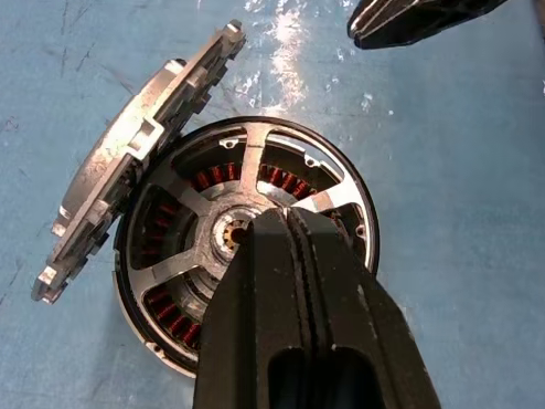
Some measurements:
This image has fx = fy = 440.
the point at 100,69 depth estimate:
234 mm
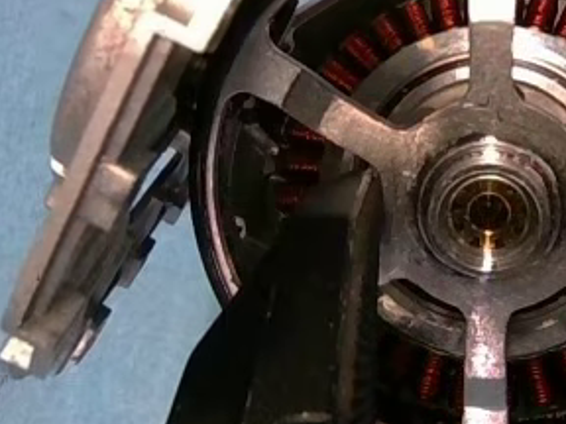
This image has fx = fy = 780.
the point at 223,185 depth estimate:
116 mm
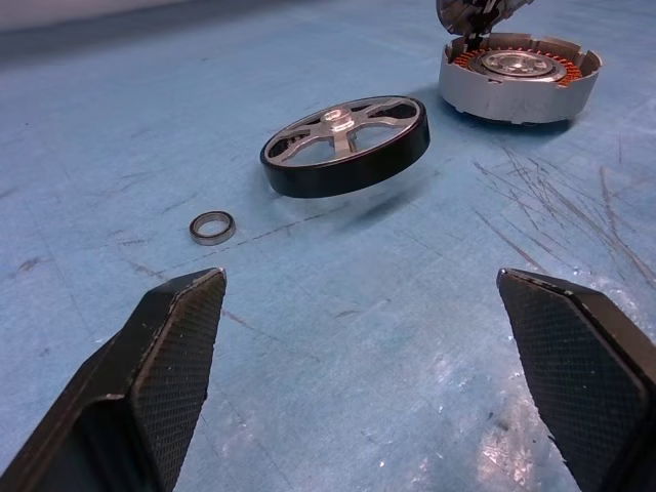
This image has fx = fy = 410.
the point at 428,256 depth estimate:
174 mm
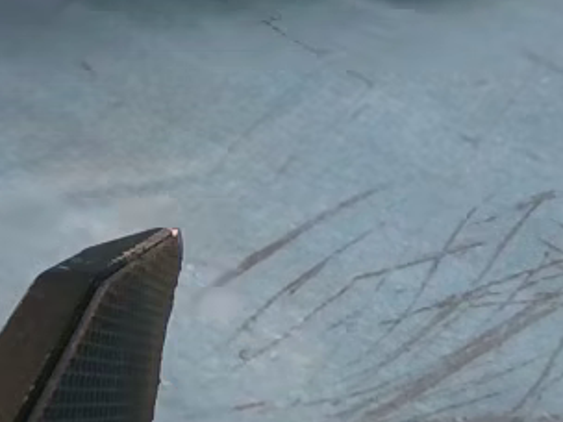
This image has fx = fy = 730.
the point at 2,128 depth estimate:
192 mm
